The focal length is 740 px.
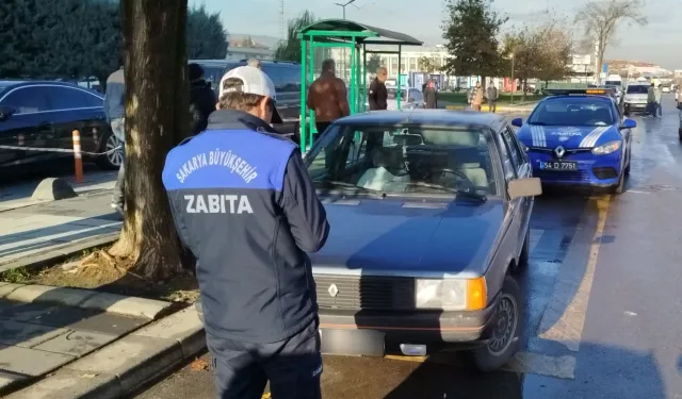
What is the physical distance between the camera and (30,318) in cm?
530

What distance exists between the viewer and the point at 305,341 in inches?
104

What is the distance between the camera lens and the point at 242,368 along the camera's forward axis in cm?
272

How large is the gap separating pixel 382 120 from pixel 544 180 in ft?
20.1

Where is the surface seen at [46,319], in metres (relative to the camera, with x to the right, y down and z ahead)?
(-2.10, 0.86, 5.28)

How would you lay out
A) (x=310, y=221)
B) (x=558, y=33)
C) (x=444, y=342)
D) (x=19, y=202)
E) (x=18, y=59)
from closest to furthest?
(x=310, y=221)
(x=444, y=342)
(x=19, y=202)
(x=18, y=59)
(x=558, y=33)

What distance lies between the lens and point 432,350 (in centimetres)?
409

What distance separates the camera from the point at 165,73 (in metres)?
6.01

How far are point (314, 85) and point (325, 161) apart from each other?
568cm

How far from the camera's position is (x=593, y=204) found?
10766mm

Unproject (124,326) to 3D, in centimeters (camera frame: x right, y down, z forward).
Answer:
(-151, 89, 518)

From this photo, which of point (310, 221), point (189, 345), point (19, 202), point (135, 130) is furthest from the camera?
point (19, 202)

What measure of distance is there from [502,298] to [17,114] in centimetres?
946

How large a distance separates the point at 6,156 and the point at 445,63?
3950cm

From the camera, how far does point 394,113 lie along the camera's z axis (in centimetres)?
620

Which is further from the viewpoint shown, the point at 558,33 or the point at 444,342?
the point at 558,33

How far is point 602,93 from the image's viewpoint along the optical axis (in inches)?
607

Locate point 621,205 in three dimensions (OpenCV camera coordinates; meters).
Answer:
(4.04, 0.09, 10.66)

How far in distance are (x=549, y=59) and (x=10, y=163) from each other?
46652mm

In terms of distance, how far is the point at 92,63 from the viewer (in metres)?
28.0

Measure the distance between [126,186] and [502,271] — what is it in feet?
10.9

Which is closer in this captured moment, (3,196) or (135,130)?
(135,130)

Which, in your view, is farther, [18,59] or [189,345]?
[18,59]
